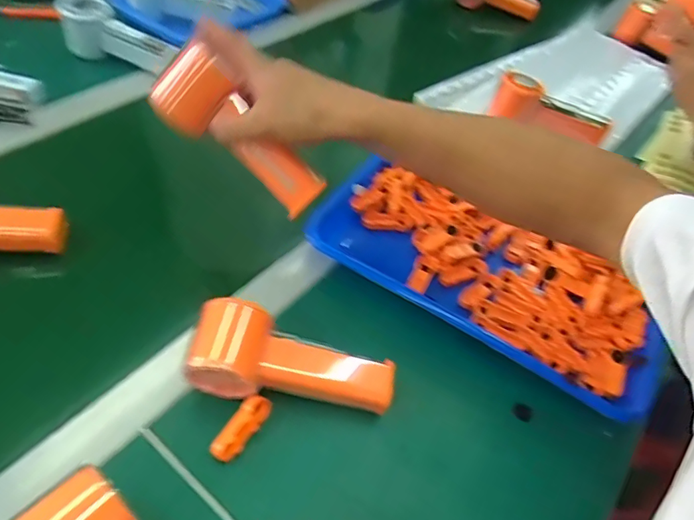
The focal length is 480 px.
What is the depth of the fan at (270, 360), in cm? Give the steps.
Edge pixels: (193, 335), (391, 401)
Physical span ≈ 16.0 cm
Span in the image = √((391 - 193)² + (401 - 335)²) = 209 px
Depth = focal length × physical span / span in the image = 480 × 16.0 / 209 = 36.7 cm
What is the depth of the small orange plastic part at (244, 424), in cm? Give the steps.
Edge pixels: (264, 397), (217, 460)
Physical span ≈ 5.7 cm
Span in the image = √((264 - 217)² + (460 - 397)²) = 79 px
Depth = focal length × physical span / span in the image = 480 × 5.7 / 79 = 34.6 cm
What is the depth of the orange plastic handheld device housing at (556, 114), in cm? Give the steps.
Edge pixels: (495, 92), (611, 125)
Physical span ≈ 15.8 cm
Span in the image = √((611 - 495)² + (125 - 92)²) = 121 px
Depth = focal length × physical span / span in the image = 480 × 15.8 / 121 = 62.7 cm
